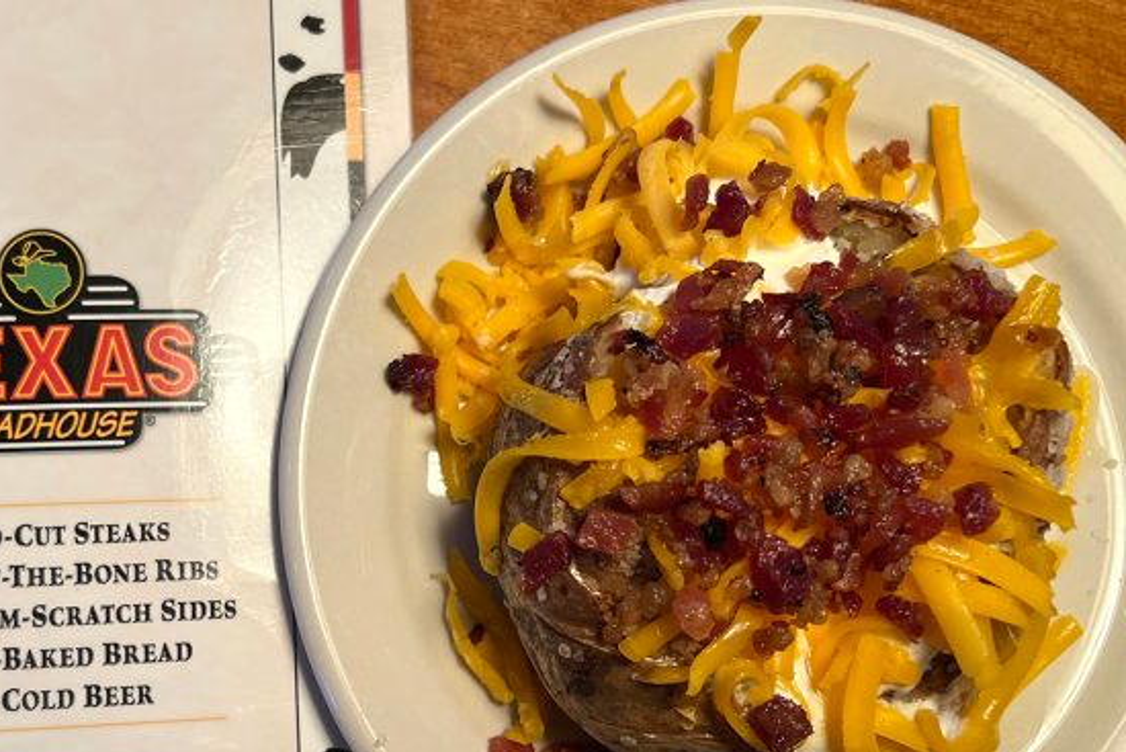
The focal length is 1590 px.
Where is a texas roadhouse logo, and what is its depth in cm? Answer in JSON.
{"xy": [33, 357], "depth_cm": 35.7}
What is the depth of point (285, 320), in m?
0.360
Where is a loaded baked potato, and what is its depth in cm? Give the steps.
Pixel: (754, 492)
Edges: (582, 726), (926, 222)
Size in pixels = √((926 - 582)² + (726 - 222)²) = 610 px
Physical size ≈ 11.0 cm
Depth = focal length × physical size / size in pixels = 1590 × 11.0 / 610 = 28.7 cm
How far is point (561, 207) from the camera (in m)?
0.334
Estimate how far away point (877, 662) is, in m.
0.283
